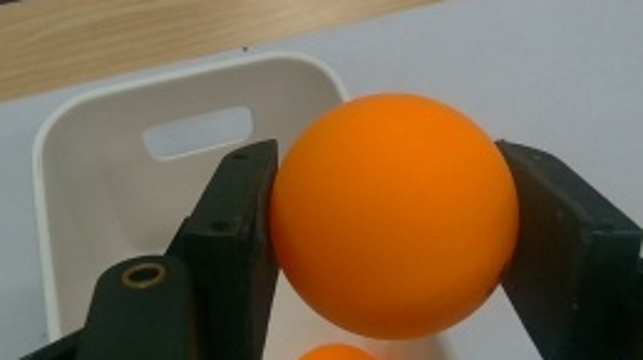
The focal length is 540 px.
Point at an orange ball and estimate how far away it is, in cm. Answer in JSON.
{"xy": [393, 217], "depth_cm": 8.3}
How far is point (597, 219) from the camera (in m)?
0.07
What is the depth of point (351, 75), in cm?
30.9
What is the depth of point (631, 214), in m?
0.27
